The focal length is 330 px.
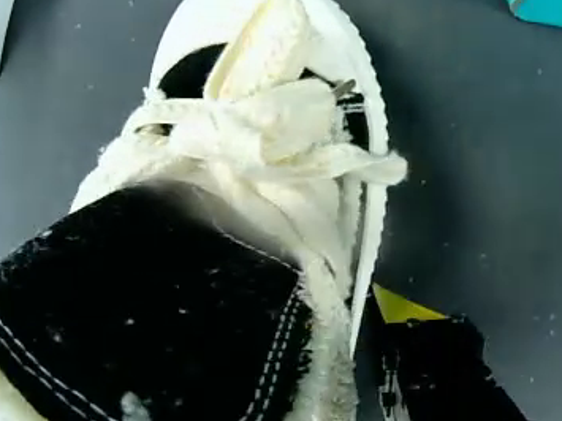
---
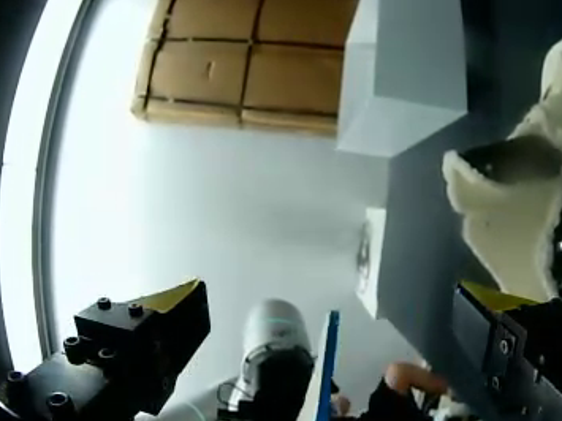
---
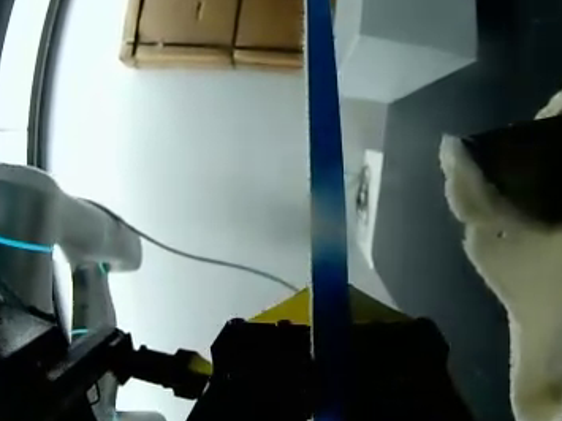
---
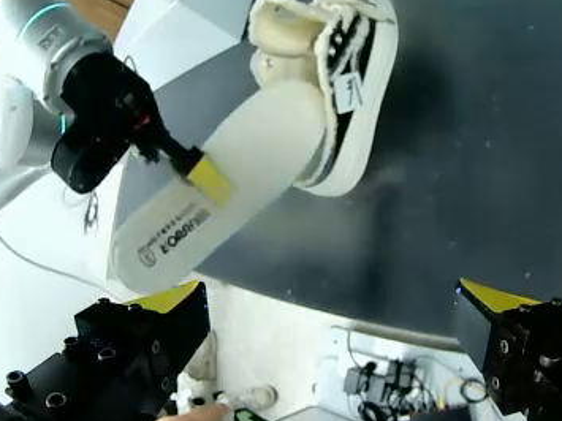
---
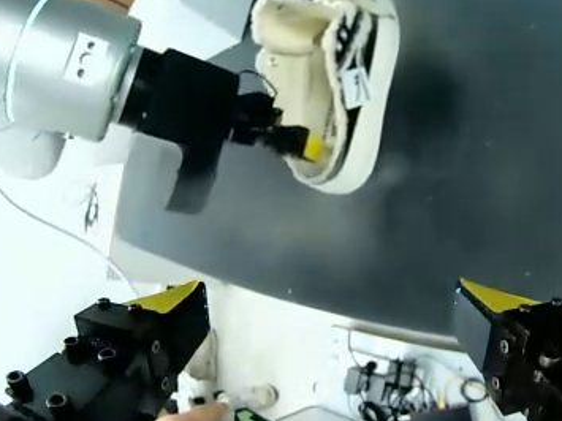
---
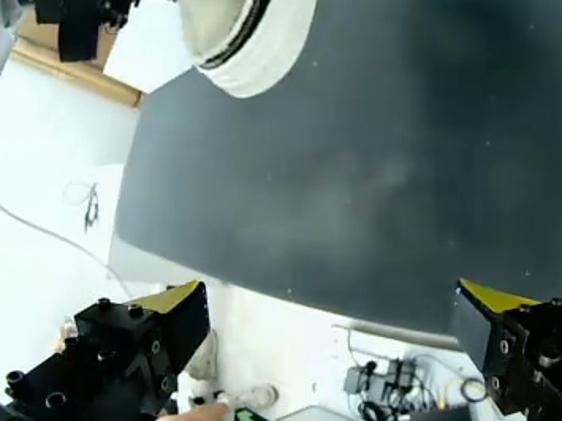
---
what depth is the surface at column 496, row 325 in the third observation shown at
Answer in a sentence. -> I'd estimate 24.8 cm.
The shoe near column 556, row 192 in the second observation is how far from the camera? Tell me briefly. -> Estimated at 12.7 cm.
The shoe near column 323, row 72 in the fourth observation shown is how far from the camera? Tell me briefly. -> Looks like 25.6 cm.
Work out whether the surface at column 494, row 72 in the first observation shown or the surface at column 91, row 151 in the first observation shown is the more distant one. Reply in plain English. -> Farther: the surface at column 91, row 151 in the first observation shown
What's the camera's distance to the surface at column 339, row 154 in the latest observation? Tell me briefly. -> Depth: 34.3 cm.
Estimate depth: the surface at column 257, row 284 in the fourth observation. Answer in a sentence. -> I'd estimate 39.4 cm.
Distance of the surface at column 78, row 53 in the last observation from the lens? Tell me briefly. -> Roughly 18.1 cm.
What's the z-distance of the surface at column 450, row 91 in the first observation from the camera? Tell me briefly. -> Depth: 13.5 cm.
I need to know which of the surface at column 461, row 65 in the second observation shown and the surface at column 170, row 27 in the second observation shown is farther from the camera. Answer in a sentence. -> It's the surface at column 170, row 27 in the second observation shown.
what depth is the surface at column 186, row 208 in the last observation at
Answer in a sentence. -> The camera is 53.5 cm from the surface at column 186, row 208 in the last observation.
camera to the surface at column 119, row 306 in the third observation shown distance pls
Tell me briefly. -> 171.9 cm.
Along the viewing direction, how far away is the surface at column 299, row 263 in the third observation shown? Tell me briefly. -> Depth: 163.1 cm.
